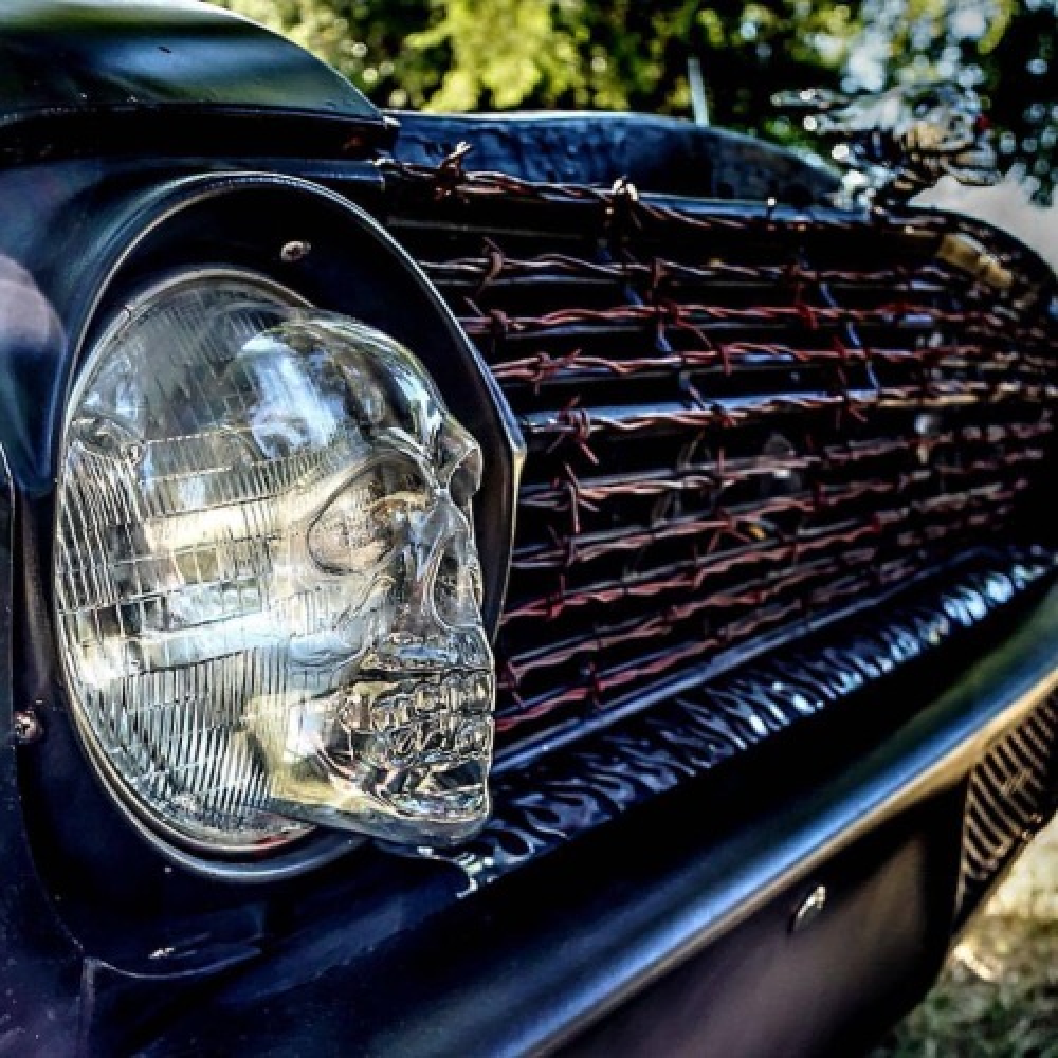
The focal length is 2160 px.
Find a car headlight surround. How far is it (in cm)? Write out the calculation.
Pixel: (151, 568)
Edges: (163, 847), (233, 180)
Size in pixels = √((233 − 163)² + (847 − 180)²) = 671 px
Physical size ≈ 19.7 cm
Distance = focal length × physical size ÷ size in pixels = 2160 × 19.7 ÷ 671 = 63.4 cm
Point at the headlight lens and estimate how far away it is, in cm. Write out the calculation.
Pixel: (271, 576)
Edges: (199, 271), (335, 826)
Size in pixels = √((335 − 199)² + (826 − 271)²) = 571 px
Physical size ≈ 17.2 cm
Distance = focal length × physical size ÷ size in pixels = 2160 × 17.2 ÷ 571 = 65.1 cm
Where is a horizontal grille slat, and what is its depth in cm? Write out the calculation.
Pixel: (726, 413)
Edges: (523, 426), (1050, 400)
Size in pixels = √((1050 − 523)² + (426 − 400)²) = 528 px
Physical size ≈ 22.6 cm
Distance = focal length × physical size ÷ size in pixels = 2160 × 22.6 ÷ 528 = 92.5 cm
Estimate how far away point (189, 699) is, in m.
0.644
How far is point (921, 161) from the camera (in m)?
1.178
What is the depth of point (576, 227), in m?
0.847
